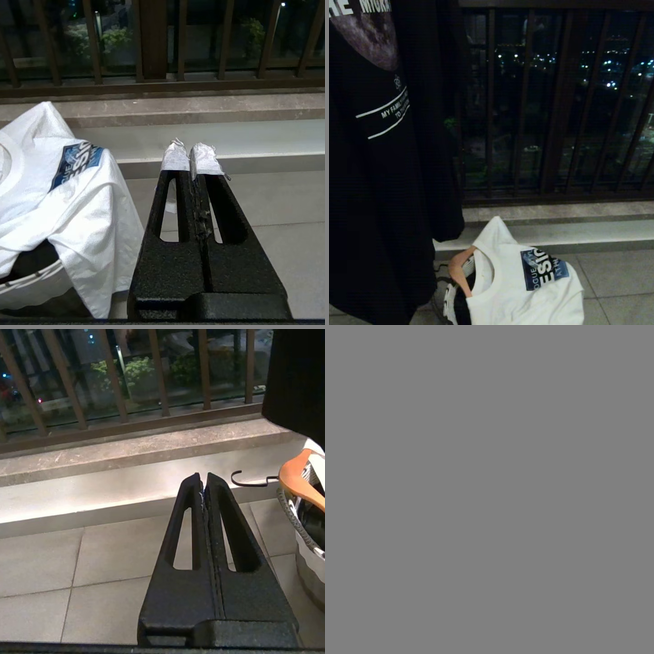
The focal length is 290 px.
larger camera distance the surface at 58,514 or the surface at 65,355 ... the surface at 58,514
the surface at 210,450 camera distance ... 848 mm
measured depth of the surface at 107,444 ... 905 mm
